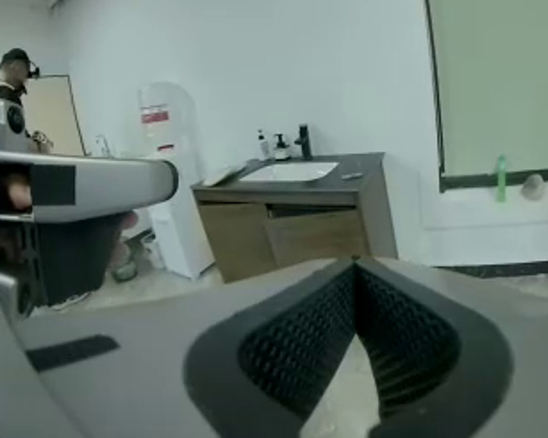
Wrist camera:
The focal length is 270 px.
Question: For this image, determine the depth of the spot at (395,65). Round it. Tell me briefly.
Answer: Around 101 centimetres.

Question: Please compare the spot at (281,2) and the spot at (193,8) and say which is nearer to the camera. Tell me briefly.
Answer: the spot at (281,2)

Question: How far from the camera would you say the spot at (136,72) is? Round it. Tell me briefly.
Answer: 204 centimetres or so.

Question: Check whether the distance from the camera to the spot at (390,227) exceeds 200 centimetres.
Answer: No.

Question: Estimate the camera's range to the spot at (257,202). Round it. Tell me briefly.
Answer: Looks like 114 centimetres.

